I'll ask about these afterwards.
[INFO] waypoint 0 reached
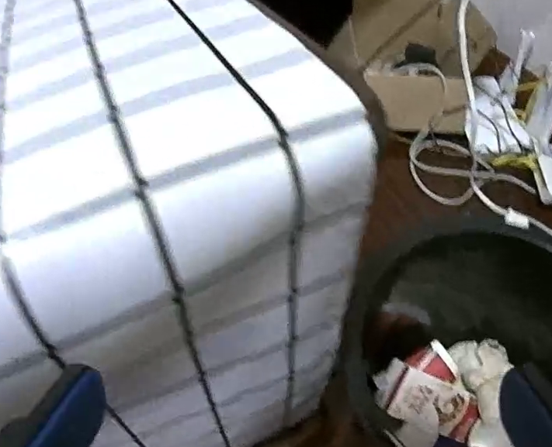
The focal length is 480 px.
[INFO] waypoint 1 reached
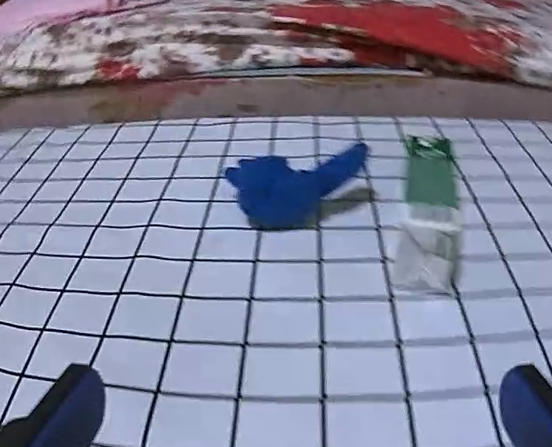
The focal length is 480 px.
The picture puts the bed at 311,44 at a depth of 0.562 m.
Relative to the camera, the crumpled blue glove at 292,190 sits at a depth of 0.346 m.
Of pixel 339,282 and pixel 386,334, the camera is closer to pixel 386,334.
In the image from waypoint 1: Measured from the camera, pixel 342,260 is 0.329 m away.
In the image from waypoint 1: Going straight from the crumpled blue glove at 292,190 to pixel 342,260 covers 0.063 m.
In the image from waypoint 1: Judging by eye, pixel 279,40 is 0.563 m from the camera.
